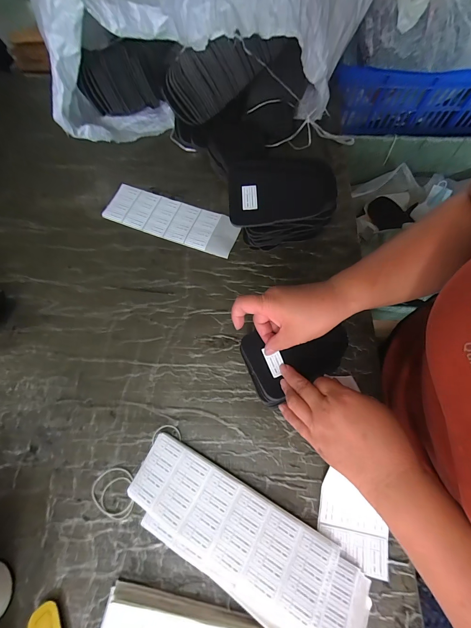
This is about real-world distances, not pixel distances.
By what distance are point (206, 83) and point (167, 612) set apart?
0.744 meters

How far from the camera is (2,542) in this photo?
0.354 metres

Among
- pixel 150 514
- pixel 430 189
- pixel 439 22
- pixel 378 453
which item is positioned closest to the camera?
pixel 378 453

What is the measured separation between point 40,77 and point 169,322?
0.621 meters

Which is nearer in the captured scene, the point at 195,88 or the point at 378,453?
the point at 378,453

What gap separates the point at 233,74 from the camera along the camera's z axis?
481 mm

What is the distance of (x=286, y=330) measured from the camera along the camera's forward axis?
327mm

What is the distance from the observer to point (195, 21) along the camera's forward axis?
1.432ft

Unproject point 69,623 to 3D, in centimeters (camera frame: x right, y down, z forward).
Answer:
(-19.1, 35.6, 32.3)

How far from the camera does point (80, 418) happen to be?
0.405 metres

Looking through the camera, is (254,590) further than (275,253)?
No

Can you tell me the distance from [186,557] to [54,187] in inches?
24.90

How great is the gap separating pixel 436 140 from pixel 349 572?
0.941 metres

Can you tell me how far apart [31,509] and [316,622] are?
365mm

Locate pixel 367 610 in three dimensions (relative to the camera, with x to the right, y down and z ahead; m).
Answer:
(0.149, 0.336, 0.315)

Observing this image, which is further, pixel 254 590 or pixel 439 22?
pixel 439 22

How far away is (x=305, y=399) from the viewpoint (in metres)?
0.311

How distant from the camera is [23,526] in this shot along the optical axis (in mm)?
360

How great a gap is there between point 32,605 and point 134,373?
0.280 m

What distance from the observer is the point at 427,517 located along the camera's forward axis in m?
0.222

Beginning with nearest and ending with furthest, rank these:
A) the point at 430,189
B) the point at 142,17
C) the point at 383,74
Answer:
the point at 142,17 < the point at 383,74 < the point at 430,189

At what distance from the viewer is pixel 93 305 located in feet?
1.527

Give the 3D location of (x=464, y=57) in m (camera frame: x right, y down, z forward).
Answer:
(0.473, -0.530, 0.575)
